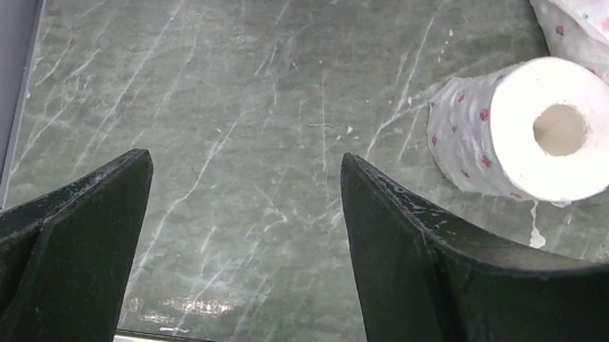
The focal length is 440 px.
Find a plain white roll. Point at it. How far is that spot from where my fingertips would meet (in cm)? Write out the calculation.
Where the fingertips would meet: pixel (266, 163), depth ≈ 14.9 cm
Plain white roll: pixel (530, 130), depth ≈ 32.0 cm
Ahead = object depth − fingertip depth = 32.0 − 14.9 = 17.1 cm
Right of the fingertips ≈ 19.5 cm
Down from the fingertips ≈ -0.2 cm
Total distance = √(ahead² + right² + down²) = √(17.1² + 19.5² + (-0.2)²) = 25.9 cm
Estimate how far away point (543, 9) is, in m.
0.40
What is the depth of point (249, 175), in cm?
42.0
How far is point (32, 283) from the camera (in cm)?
6.8
